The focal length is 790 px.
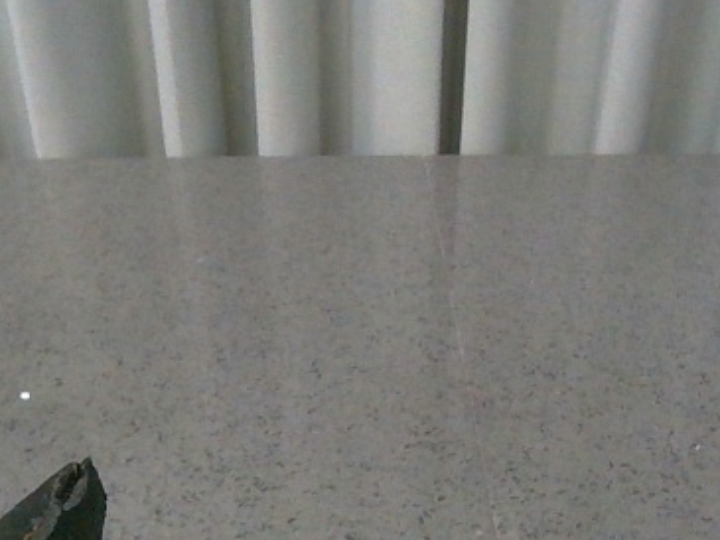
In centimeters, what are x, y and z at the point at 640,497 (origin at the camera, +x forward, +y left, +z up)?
(32.3, -11.5, -9.4)

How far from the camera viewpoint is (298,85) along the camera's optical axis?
2.218 ft

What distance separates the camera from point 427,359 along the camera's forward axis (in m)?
0.411

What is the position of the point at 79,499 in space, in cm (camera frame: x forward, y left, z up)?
(9.0, 3.3, -2.7)

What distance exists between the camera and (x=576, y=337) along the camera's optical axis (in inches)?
16.96

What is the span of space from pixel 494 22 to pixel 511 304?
293mm

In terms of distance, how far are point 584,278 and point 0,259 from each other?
376 mm

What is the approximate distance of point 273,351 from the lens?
0.415 metres

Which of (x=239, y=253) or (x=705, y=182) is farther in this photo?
(x=705, y=182)

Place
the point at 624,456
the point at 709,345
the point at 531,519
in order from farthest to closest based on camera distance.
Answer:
1. the point at 709,345
2. the point at 624,456
3. the point at 531,519

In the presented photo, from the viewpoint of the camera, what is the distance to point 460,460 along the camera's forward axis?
1.121 feet

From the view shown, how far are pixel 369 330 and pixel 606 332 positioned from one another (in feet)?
0.429

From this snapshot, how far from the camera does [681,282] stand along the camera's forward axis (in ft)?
1.597

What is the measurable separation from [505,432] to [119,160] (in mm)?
447

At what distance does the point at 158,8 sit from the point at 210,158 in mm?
126

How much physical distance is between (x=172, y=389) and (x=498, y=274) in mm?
217

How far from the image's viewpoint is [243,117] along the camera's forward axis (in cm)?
70.2

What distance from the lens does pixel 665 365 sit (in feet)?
1.341

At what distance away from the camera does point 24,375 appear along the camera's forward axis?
1.294 ft

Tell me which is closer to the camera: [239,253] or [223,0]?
[239,253]

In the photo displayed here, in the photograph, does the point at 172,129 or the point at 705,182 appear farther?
the point at 172,129

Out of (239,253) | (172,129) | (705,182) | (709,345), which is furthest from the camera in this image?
(172,129)

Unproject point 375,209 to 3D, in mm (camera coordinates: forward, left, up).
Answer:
(580, -11, 44)
